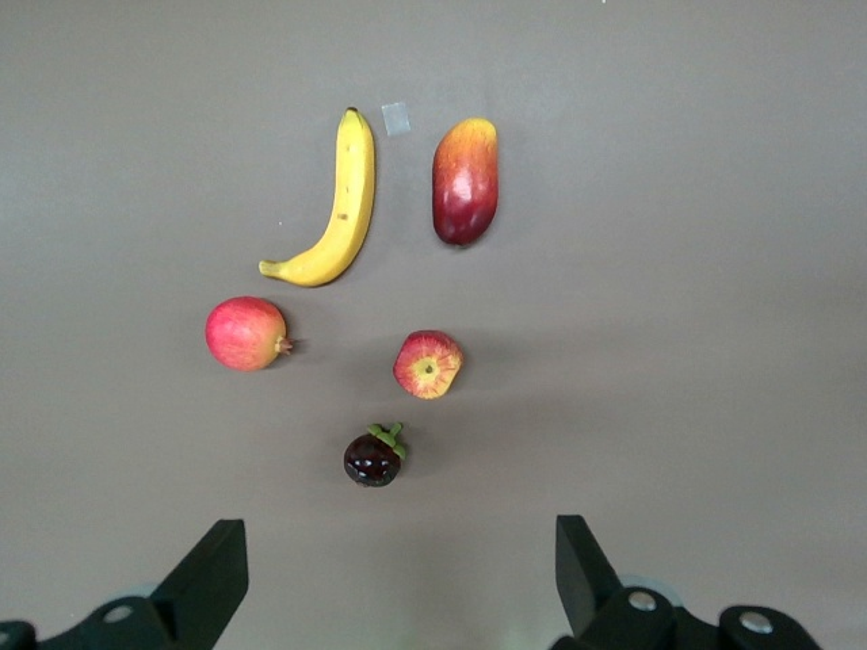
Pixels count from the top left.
1. How far do the fingertips need to slide left or right to match up with the yellow banana?
Options: 11.4 cm to the right | 11.4 cm to the left
11.4 cm to the left
2. If I want the fingers aimed exactly at the pinkish-red round fruit at <245, 328>, how do I shift them without going forward?
Options: 17.8 cm to the right, then 3.4 cm up | 17.8 cm to the left, then 3.4 cm down | 17.8 cm to the right, then 3.4 cm down | 17.8 cm to the left, then 3.4 cm up
17.8 cm to the left, then 3.4 cm up
3. What is the separation between the fingertips and the apple at <428, 362>?
Options: 35.5 cm | 255.5 cm | 68.5 cm | 132.3 cm
35.5 cm
